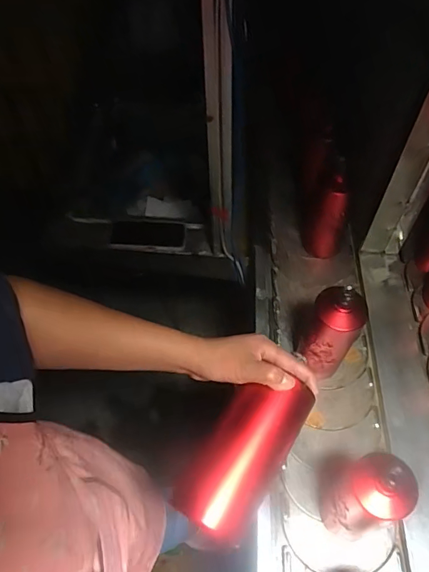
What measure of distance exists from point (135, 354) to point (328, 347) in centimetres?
34.1

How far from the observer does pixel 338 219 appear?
0.89 metres

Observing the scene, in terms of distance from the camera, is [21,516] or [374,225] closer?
[21,516]

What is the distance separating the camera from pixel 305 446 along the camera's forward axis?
703mm

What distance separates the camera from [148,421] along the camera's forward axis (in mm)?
1486

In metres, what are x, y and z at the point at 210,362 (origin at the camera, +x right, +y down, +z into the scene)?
(-0.004, 0.085, 0.471)

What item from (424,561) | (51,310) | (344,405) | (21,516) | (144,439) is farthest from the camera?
(144,439)

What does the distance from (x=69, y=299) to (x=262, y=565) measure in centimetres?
47.2

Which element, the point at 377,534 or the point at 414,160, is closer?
the point at 377,534

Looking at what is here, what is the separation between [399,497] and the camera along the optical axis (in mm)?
476

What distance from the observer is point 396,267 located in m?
0.93

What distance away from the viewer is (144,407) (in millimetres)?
1532

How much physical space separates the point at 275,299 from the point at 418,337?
29.1cm

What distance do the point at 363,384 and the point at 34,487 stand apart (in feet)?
2.10

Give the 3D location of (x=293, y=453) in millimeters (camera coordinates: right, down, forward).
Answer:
(131, 278, 687)

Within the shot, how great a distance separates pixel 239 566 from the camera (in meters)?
1.14

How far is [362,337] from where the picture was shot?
0.83 metres

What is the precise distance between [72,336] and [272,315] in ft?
1.62

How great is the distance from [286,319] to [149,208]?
0.56 m

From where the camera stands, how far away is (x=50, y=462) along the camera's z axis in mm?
279

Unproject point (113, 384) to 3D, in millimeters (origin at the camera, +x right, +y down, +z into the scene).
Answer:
(-363, 364, 1582)

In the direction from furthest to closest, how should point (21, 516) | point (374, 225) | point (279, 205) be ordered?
point (279, 205) > point (374, 225) > point (21, 516)

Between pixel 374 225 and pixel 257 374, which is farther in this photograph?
pixel 374 225
